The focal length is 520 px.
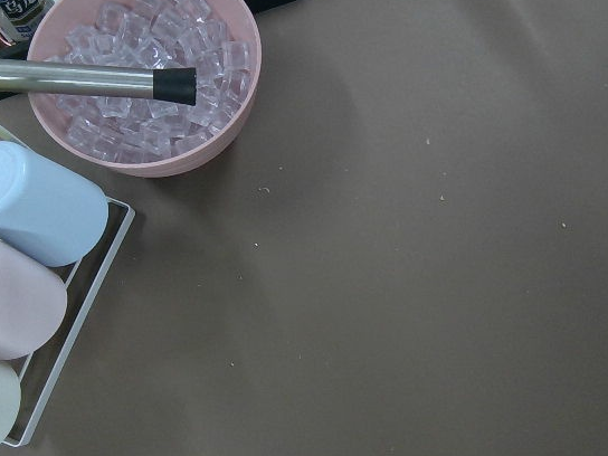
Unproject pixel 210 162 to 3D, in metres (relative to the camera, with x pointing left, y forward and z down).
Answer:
(0.092, 0.514, -0.065)

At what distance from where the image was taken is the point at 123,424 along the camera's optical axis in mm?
445

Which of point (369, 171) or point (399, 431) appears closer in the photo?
point (399, 431)

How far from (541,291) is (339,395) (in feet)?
0.671

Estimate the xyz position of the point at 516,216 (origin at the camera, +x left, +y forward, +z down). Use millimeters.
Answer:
(-200, 491, -11)

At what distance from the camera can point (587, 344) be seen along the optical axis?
456mm

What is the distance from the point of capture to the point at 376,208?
49.7 cm

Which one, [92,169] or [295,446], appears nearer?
[295,446]

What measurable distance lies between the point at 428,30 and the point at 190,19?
245mm

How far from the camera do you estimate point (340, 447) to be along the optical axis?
1.431 feet

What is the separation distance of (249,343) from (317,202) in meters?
0.147

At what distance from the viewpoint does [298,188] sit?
1.654 feet

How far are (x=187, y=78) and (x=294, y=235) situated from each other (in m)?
0.168

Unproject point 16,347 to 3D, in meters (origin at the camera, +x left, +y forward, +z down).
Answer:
(0.204, 0.364, 0.084)

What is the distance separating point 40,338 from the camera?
0.376 m

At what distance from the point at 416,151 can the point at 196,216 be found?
223 mm

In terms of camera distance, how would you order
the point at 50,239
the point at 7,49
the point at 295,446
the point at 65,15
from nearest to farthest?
the point at 50,239, the point at 295,446, the point at 65,15, the point at 7,49

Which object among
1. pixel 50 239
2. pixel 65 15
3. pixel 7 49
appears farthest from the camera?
pixel 7 49

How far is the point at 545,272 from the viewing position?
18.72 inches

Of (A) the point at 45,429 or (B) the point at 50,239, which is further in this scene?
(A) the point at 45,429

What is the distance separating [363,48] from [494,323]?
30.4 centimetres

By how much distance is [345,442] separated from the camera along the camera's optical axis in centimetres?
43.7

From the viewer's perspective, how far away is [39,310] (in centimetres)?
36.8
